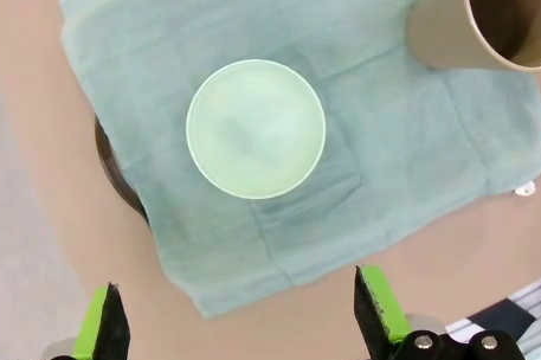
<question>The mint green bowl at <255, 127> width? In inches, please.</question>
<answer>Best guess: 4.6 inches.</answer>
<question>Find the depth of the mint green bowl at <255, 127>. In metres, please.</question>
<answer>That's 0.393 metres.</answer>
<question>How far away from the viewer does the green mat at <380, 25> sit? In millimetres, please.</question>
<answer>It's about 381 millimetres away.</answer>
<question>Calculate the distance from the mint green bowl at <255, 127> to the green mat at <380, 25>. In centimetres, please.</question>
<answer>I'd say 15.0 centimetres.</answer>
